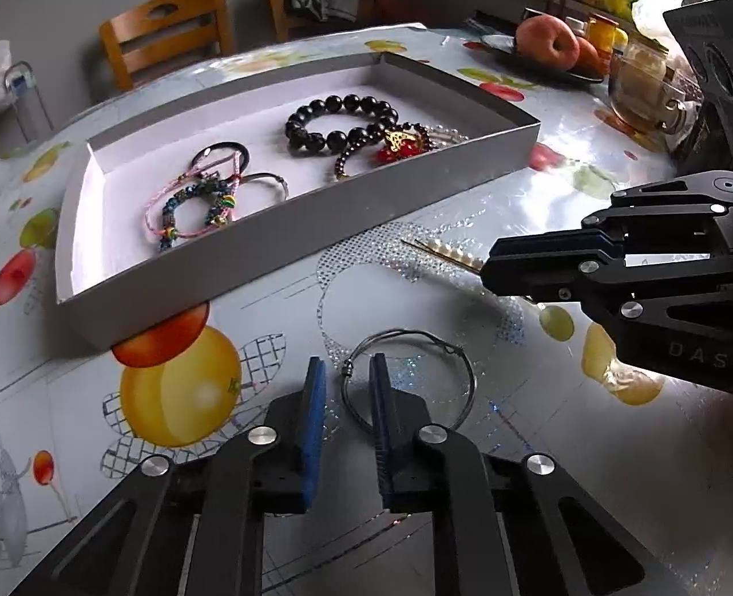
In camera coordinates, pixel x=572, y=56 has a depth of 33.1 centimeters.
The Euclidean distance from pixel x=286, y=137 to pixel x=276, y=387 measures 18.8 centimeters.
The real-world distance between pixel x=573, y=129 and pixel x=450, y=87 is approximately 13.9 centimeters.
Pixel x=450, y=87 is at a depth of 25.3 centimeters.
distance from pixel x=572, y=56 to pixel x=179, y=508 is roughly 56.0 centimeters
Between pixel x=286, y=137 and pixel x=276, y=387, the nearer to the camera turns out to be pixel x=276, y=387.
